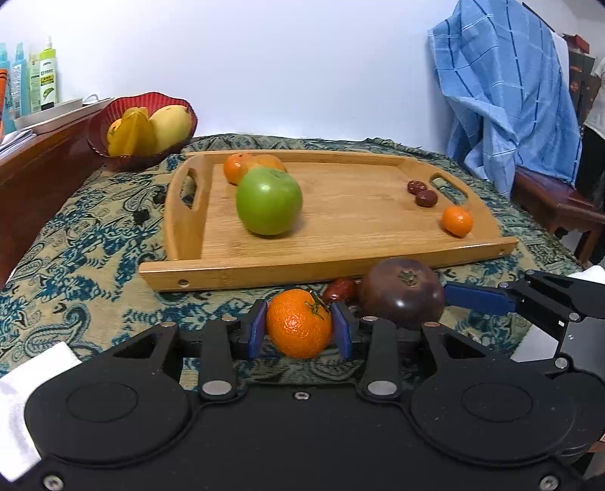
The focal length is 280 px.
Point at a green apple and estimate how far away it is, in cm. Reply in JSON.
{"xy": [269, 201], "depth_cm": 23.0}
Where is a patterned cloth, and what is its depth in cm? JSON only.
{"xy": [95, 242], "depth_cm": 24.2}
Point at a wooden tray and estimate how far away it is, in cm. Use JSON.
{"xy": [340, 261], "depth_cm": 21.3}
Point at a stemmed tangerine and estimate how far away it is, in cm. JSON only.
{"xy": [300, 323], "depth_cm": 13.0}
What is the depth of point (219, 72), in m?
0.602
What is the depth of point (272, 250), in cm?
24.3
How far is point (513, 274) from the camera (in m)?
0.261
